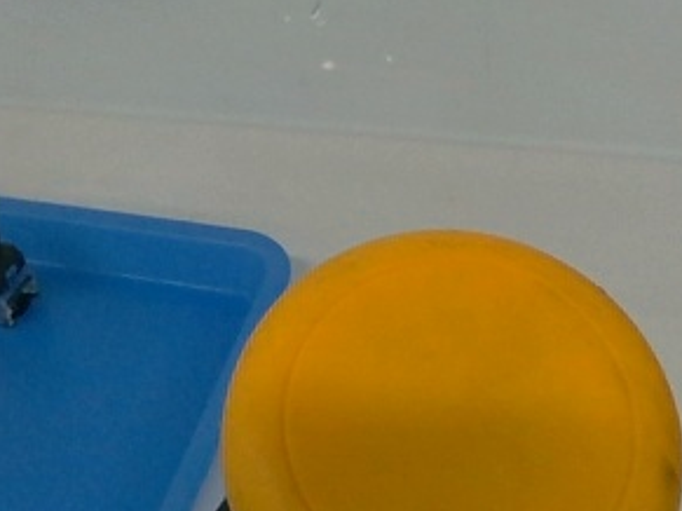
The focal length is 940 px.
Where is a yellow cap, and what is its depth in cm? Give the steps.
Pixel: (455, 434)
Opposite edges: (223, 455), (680, 455)
Size in the image = 680 − 223 = 457 px
Real size ≈ 3.6 cm
Depth = focal length × real size / size in the image = 940 × 3.6 / 457 = 7.4 cm
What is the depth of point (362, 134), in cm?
63.4
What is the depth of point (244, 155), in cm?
62.5
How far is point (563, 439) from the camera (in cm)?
7.3
